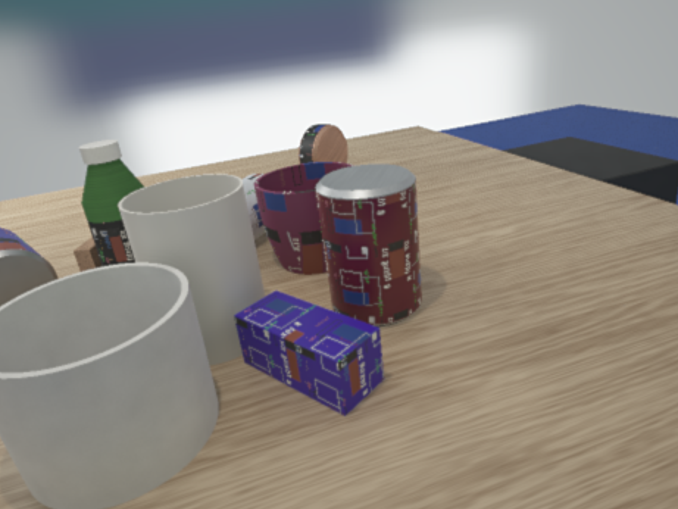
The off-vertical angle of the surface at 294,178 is 1 deg.
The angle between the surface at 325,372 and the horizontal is 90 deg.
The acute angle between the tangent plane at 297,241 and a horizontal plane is 81 deg.
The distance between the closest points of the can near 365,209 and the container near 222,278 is 51 millimeters.
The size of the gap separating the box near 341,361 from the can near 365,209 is 36 millimeters.
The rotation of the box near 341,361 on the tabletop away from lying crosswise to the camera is 41 deg.
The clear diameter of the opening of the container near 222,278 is 82 millimeters.
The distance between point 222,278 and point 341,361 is 107 millimeters.
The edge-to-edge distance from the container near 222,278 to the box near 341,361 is 8 millimeters.
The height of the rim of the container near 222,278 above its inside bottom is 115 millimeters.
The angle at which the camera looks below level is 25 deg.
